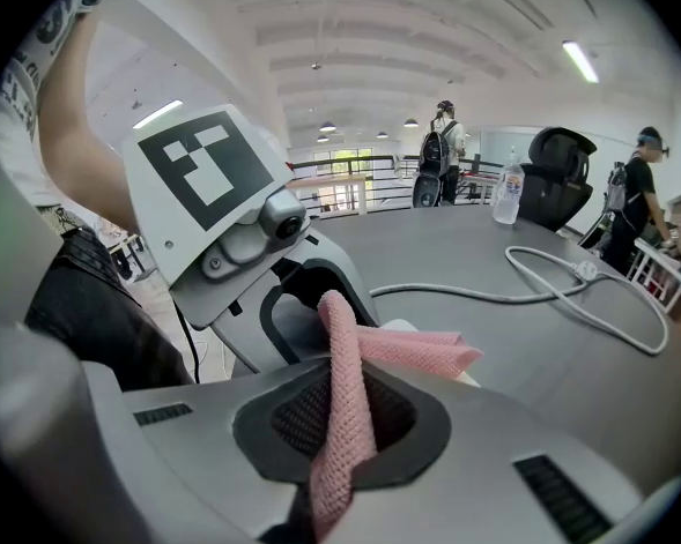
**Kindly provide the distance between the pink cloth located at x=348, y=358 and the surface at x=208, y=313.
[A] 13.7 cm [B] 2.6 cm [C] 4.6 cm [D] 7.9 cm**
[D]

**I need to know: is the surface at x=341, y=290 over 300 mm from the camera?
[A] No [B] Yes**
[A]

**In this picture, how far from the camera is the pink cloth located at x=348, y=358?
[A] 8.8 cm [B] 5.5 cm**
[A]

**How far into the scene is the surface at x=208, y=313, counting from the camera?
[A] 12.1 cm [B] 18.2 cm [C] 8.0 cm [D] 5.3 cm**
[C]

